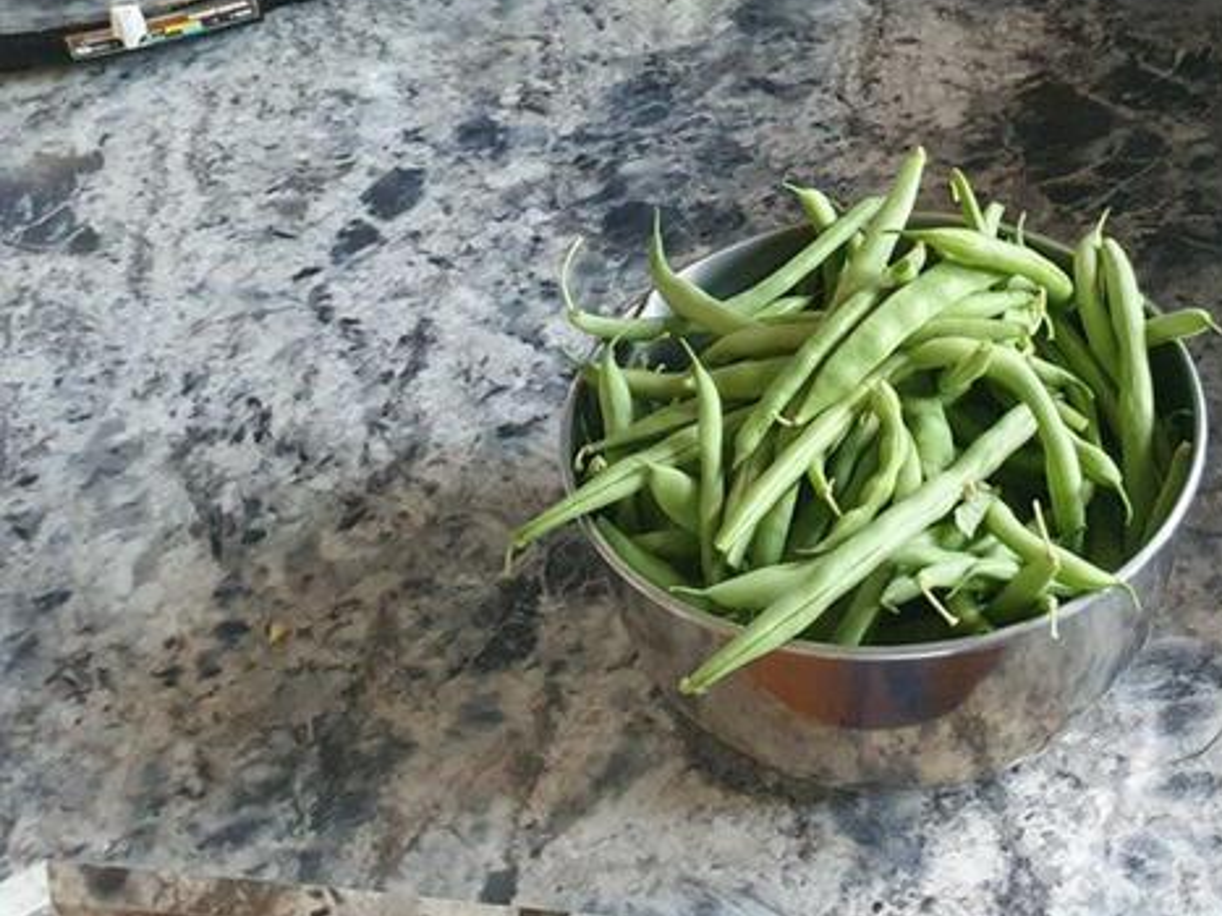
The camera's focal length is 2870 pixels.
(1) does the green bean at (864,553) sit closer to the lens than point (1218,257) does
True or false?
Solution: true
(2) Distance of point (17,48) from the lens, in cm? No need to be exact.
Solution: Estimated at 120cm.
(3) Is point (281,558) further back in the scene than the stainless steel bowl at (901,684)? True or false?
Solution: true
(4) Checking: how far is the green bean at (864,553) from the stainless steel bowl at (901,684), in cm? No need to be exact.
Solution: Roughly 4cm in a straight line.
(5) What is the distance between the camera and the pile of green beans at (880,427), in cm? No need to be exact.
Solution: Roughly 87cm from the viewpoint.
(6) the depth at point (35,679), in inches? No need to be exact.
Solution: I'd say 36in.
